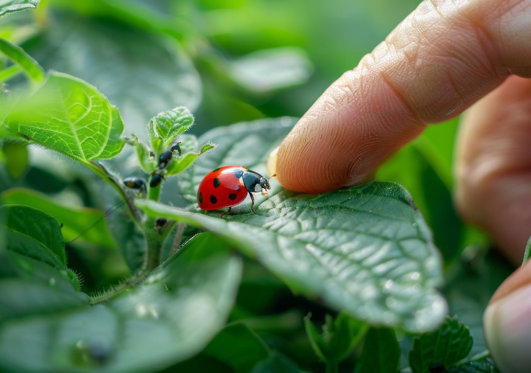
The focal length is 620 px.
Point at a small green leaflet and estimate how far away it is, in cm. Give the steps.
Position in the image: (326, 236)
Edges: (194, 166), (445, 302)
Size in the image = √((445 - 194)² + (302 - 166)²) = 285 px
Actual size ≈ 3.3 cm
Distance from the camera = focal length × actual size / size in the image = 620 × 3.3 / 285 = 7.2 cm
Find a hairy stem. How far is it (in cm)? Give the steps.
Position in the image: (117, 187)
Edges: (93, 161), (140, 221)
Size in the image = √((140 - 93)² + (221 - 161)²) = 76 px
Actual size ≈ 1.0 cm
Distance from the camera = focal length × actual size / size in the image = 620 × 1.0 / 76 = 8.2 cm
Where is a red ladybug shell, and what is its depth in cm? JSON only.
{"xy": [222, 188], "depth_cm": 8.5}
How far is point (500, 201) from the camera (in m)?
0.125
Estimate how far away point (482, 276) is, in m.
0.115
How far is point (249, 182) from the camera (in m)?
0.089
